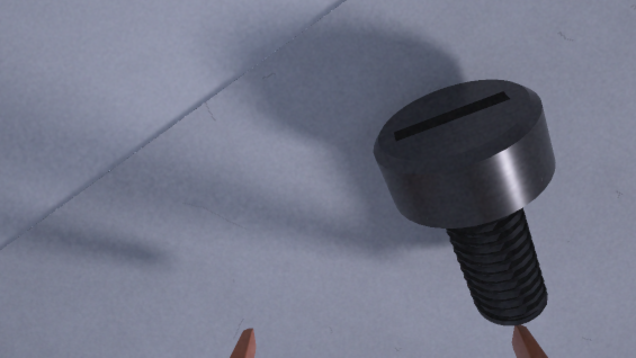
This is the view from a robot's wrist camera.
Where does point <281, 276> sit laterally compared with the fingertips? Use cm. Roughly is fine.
left by 3 cm
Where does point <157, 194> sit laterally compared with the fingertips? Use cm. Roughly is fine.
left by 7 cm
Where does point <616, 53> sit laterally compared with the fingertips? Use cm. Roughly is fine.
right by 6 cm
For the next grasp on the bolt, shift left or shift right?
right
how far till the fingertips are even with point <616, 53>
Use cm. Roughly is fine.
about 2 cm
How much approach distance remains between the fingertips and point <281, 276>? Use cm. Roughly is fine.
about 2 cm
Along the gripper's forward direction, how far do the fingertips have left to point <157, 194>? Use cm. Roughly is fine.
about 2 cm
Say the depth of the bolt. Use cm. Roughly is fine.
about 9 cm
